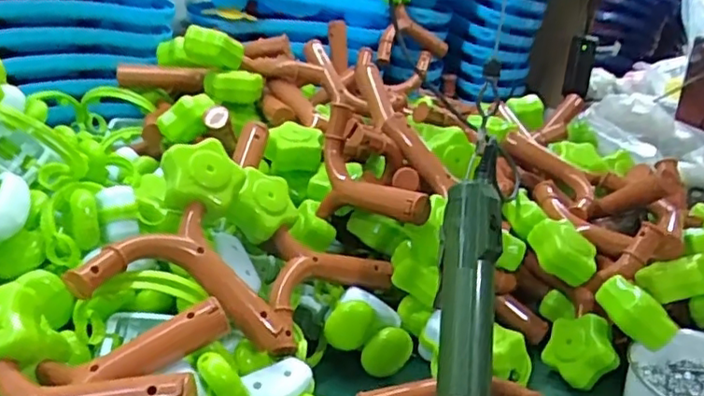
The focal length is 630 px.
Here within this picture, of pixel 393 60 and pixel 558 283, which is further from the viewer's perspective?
pixel 393 60

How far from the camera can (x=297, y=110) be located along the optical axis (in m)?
0.759

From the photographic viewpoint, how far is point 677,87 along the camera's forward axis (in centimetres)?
110.4

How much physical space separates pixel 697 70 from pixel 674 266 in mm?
573

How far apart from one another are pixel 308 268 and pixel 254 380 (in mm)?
129

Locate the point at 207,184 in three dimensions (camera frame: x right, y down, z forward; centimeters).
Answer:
(-12.0, -1.1, 52.5)

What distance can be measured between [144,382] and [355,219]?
1.087ft

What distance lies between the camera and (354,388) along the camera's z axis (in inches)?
22.76

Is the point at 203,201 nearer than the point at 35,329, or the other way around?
the point at 35,329

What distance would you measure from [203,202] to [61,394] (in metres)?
0.188

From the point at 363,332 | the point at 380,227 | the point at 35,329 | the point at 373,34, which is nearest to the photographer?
the point at 35,329

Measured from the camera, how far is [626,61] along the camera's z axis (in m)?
1.059

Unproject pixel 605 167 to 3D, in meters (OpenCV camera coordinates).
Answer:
(0.309, -0.037, 0.770)

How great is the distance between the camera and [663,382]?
1.942ft

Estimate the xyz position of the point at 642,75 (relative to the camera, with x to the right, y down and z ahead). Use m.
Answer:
(0.503, -0.212, 1.092)

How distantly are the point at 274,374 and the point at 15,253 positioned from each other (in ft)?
0.794

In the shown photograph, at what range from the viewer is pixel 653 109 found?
1.103m

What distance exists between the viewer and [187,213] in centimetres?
52.5

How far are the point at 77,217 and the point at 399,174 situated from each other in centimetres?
29.3

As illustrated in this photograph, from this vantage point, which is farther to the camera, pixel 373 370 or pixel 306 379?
pixel 373 370

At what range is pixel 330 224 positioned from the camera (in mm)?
664

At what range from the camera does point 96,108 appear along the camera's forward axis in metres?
0.795

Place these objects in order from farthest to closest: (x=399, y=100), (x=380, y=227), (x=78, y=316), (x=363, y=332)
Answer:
(x=399, y=100) > (x=380, y=227) > (x=363, y=332) > (x=78, y=316)
